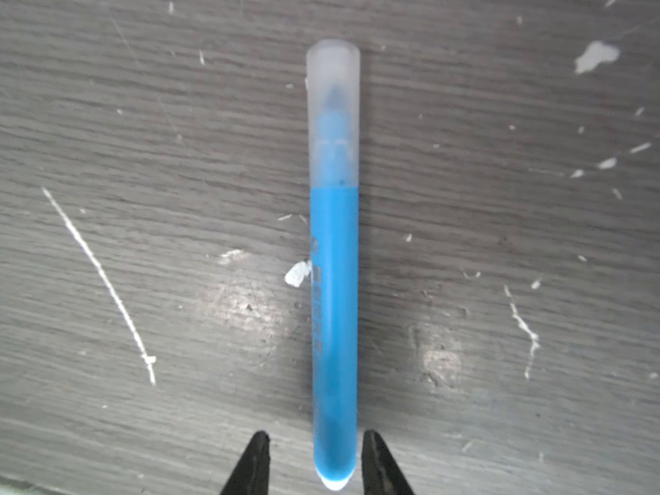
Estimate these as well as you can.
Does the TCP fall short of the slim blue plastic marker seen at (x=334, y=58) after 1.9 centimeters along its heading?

yes

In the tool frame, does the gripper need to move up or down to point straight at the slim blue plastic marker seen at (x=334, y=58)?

up

